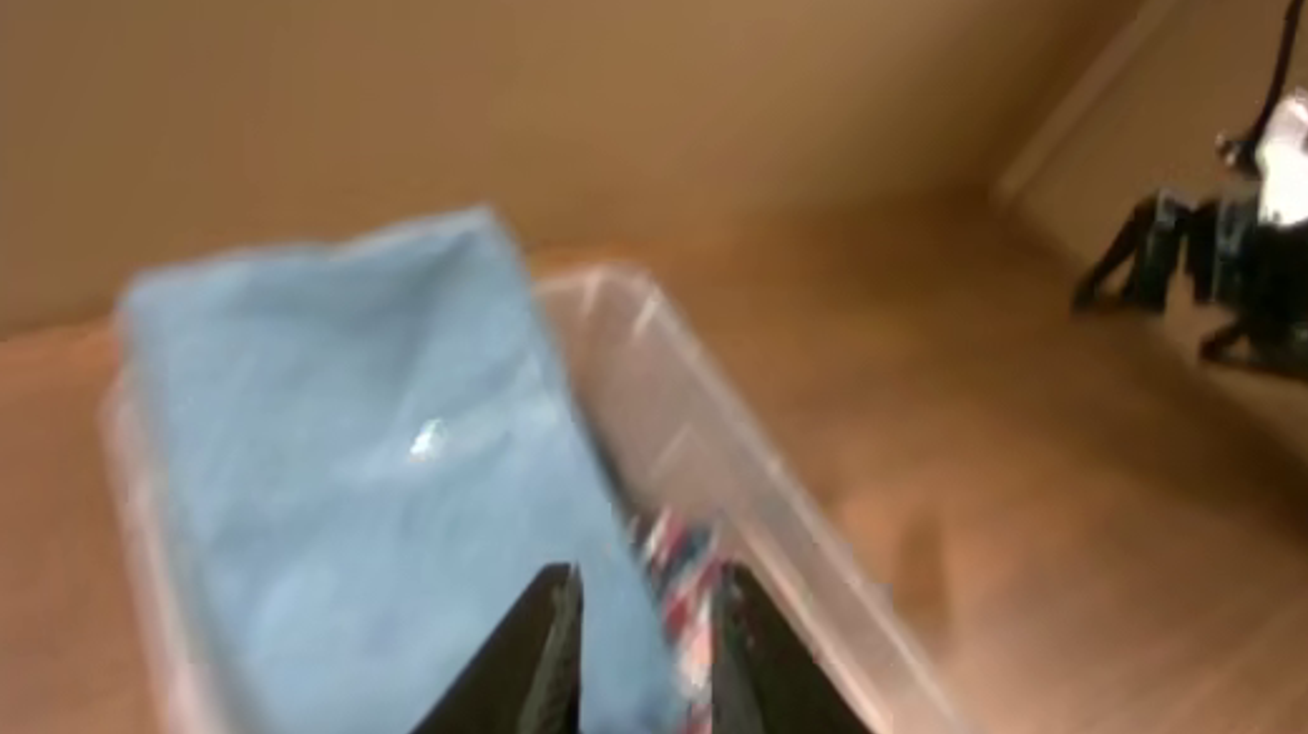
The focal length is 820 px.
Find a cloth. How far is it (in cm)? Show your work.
Location: (381, 466)
Endpoints: (175, 560), (597, 464)
Apparent size = sqrt((597 - 175)^2 + (560 - 464)^2) = 433 px
Actual size: about 17.0 cm
Distance = focal length * actual size / apparent size = 820 * 17.0 / 433 = 32.2 cm
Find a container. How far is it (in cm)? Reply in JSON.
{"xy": [692, 458], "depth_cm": 45.6}
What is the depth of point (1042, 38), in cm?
79.9
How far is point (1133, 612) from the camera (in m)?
0.578
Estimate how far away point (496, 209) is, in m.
0.615
